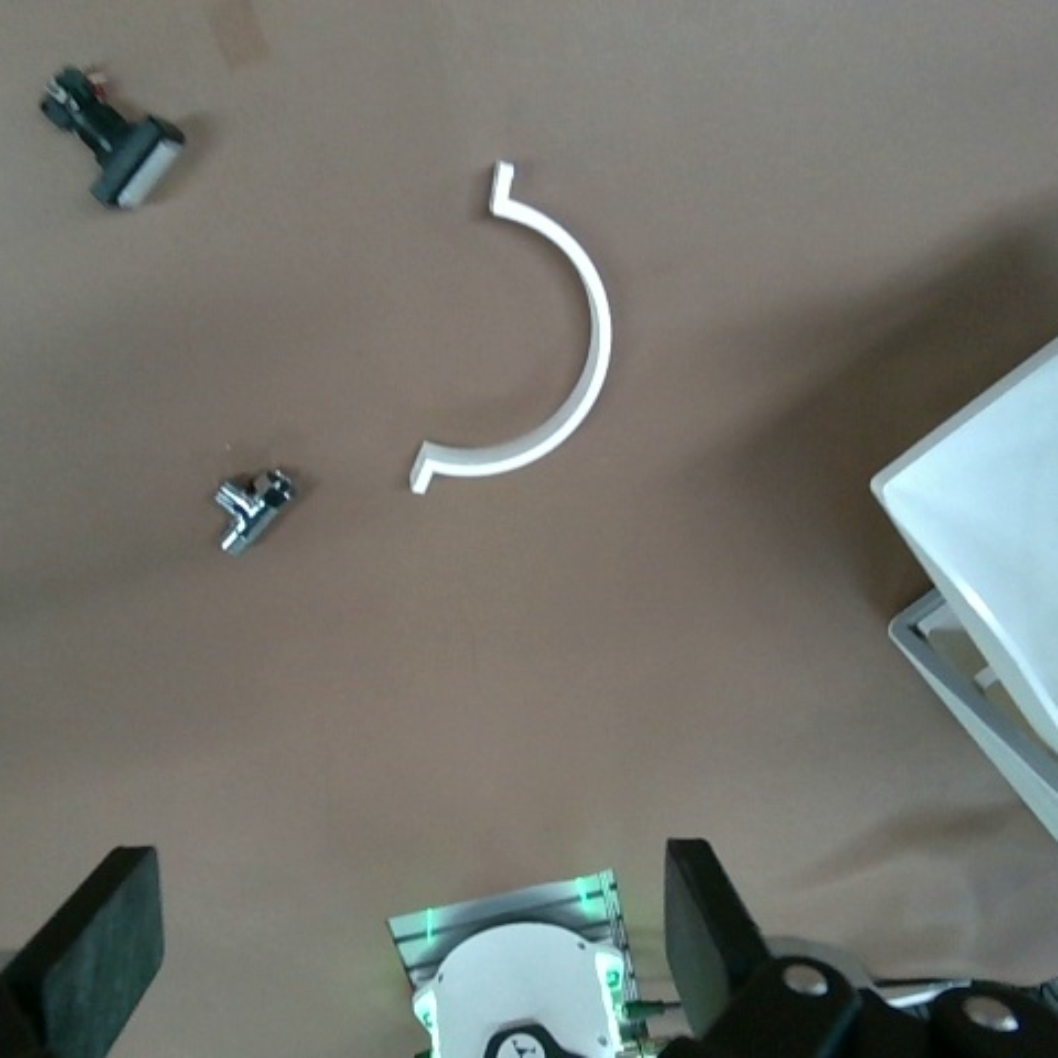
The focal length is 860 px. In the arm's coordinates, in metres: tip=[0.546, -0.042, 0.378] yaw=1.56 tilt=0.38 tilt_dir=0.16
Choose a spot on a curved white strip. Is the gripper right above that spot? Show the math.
Curved white strip: at (516, 452)
Spot straight below the gripper: (405, 354)
Error right in the image ≈ 0.064 m
Error up in the image ≈ -0.058 m
Image right, in the arm's axes = (cos(yaw), sin(yaw)) = (cos(1.56), sin(1.56)) = (0.011, 1.000)
Image up, in the arm's axes = (-sin(yaw), cos(yaw)) = (-1.000, 0.011)
Move = error right × image right + error up × image up = 0.064 × (0.011, 1.000) + (-0.058) × (-1.000, 0.011) = (0.059, 0.063) m
New position = tip + move = (0.546, -0.042) + (0.059, 0.063) = (0.605, 0.021) m
Length of the move = √(0.059² + 0.063²) = 0.086 m
Lined up (within 0.02 m)? 0.086 ≥ 0.02, so no
